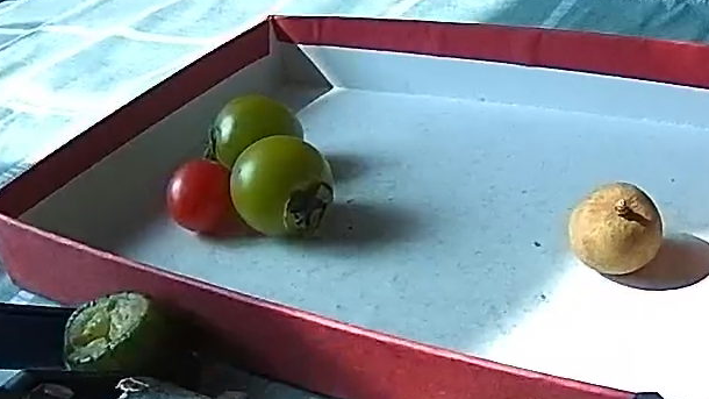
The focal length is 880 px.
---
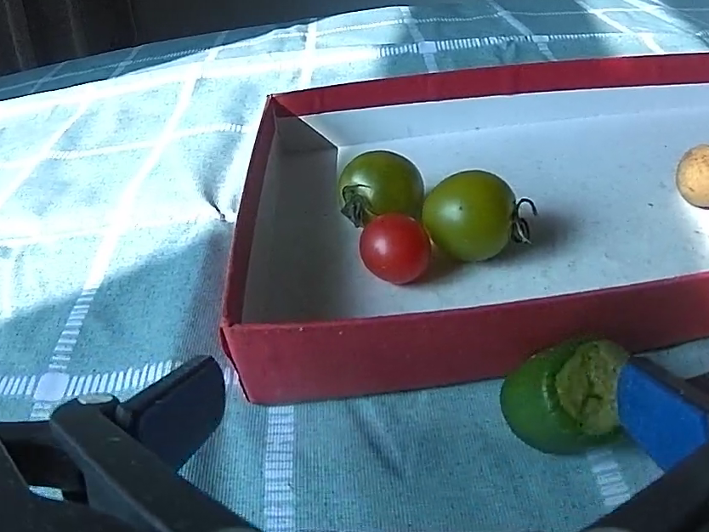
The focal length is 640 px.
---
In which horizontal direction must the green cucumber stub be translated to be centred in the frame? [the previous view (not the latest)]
right

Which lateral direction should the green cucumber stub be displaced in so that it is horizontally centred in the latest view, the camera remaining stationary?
left

